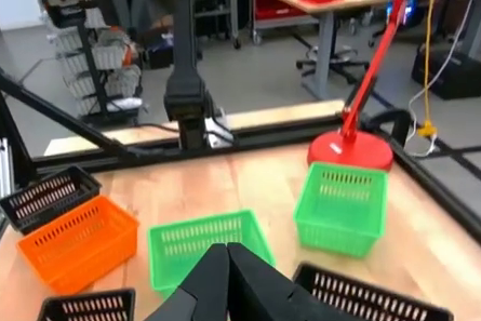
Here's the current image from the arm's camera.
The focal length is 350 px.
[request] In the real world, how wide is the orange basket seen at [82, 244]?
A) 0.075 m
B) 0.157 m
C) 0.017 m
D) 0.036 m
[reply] B)
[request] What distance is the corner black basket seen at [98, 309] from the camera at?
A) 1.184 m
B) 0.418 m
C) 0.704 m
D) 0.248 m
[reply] B)
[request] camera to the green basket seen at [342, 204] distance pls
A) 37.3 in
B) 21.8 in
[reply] B)
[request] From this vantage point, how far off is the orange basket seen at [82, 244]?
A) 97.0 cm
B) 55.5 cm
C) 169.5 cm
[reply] B)
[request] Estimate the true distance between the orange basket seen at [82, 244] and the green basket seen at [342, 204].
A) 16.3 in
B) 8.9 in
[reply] A)
